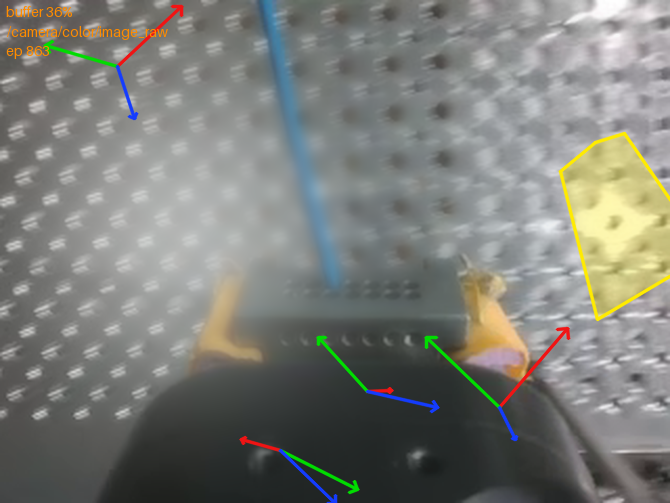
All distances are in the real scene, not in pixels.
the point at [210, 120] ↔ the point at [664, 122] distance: 0.19 m
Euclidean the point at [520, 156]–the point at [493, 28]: 0.05 m
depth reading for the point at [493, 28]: 0.25 m
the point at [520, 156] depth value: 0.26 m
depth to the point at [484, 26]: 0.25 m
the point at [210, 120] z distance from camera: 0.27 m
